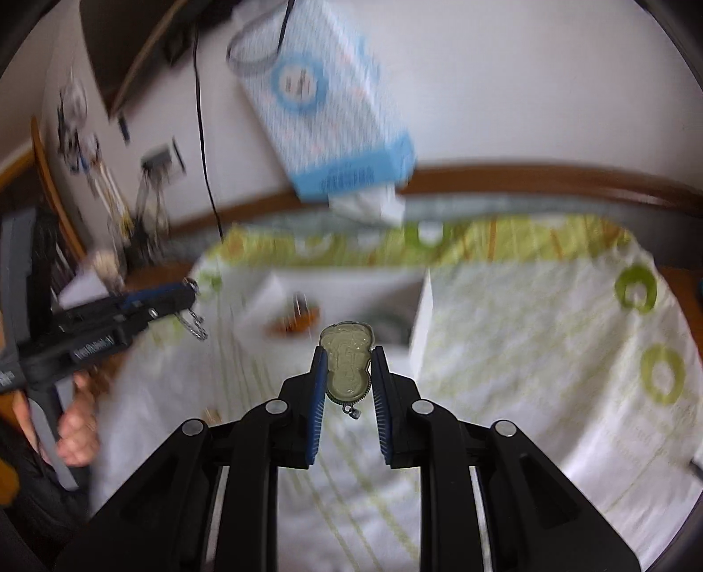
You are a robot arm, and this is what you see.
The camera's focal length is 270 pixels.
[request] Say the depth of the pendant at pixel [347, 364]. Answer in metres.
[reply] 0.129 m or so.
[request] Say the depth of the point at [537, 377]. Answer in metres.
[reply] 0.170 m or so.
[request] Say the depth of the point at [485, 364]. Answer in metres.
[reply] 0.199 m or so.
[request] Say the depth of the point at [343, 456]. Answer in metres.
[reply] 0.172 m or so.
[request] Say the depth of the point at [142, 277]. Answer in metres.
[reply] 0.754 m or so.
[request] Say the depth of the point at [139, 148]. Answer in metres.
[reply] 0.514 m or so.
